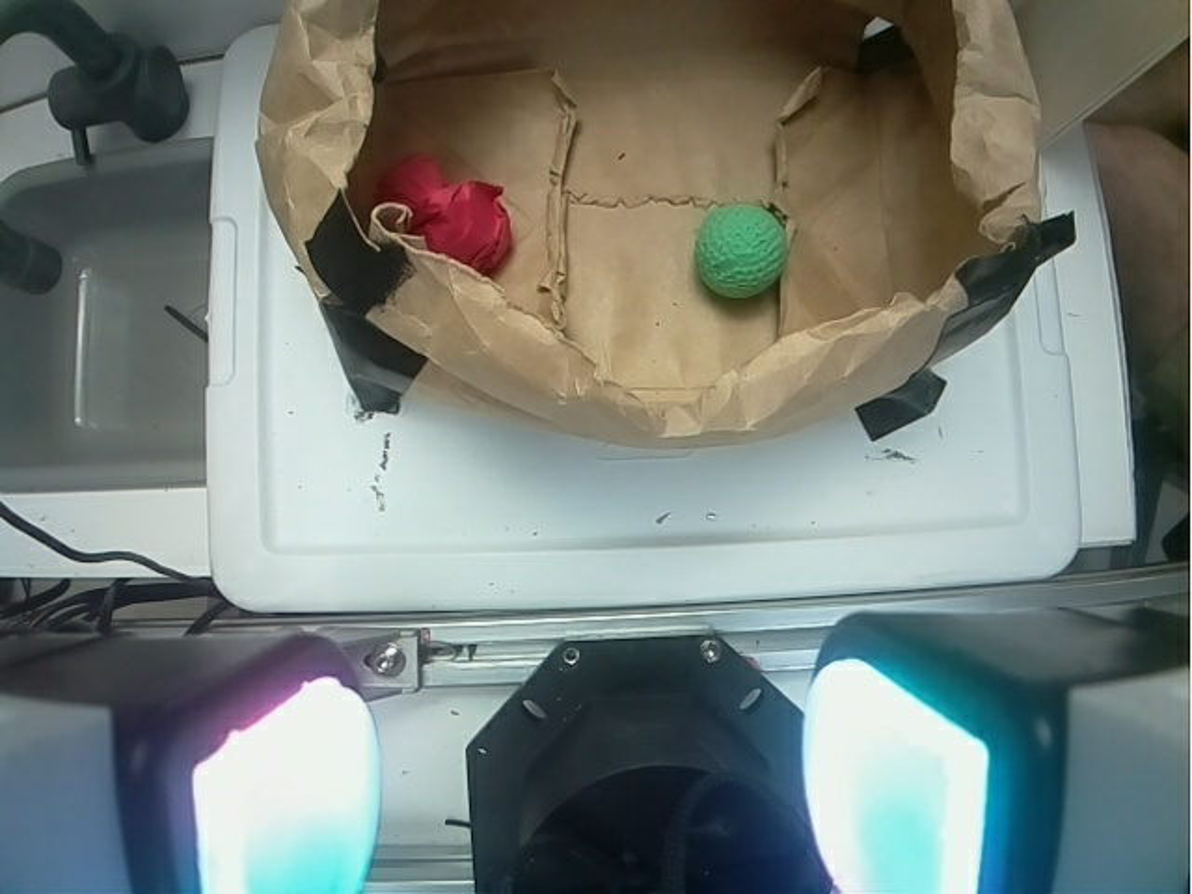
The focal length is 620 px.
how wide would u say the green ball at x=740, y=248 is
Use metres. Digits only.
0.038

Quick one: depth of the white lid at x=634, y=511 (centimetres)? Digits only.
28.3

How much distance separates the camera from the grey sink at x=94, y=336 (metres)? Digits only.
0.353

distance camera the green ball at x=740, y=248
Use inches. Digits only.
10.0

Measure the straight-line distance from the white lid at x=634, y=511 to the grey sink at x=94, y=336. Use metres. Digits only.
0.339

